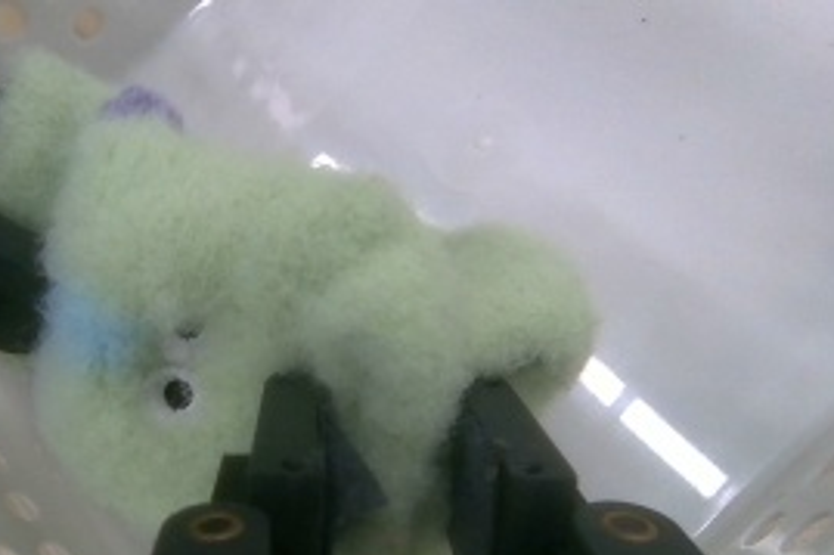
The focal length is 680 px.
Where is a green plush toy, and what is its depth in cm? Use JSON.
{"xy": [243, 268], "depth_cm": 9.1}
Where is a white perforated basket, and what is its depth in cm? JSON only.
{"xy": [727, 144], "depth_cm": 15.0}
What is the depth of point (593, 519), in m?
0.07
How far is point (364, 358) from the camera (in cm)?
8.6
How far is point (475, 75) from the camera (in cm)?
16.9
